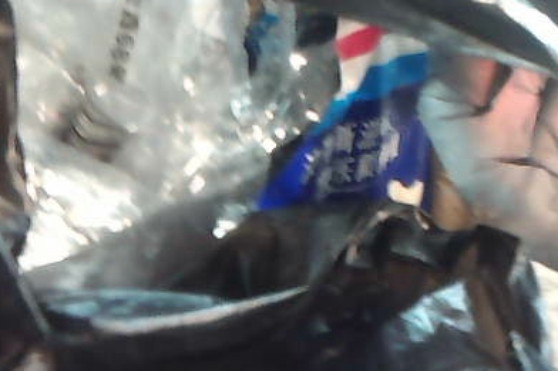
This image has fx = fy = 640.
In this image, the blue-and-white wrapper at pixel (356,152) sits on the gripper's right.
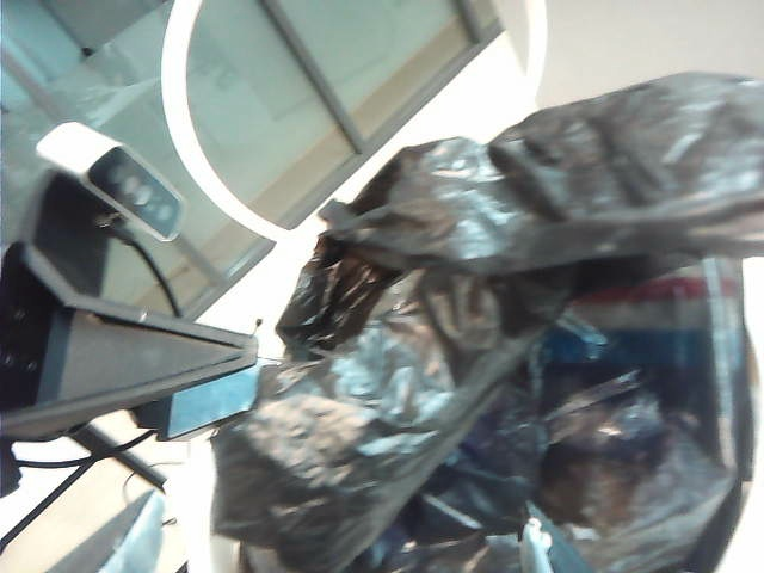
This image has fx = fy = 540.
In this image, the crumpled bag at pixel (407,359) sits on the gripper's right.
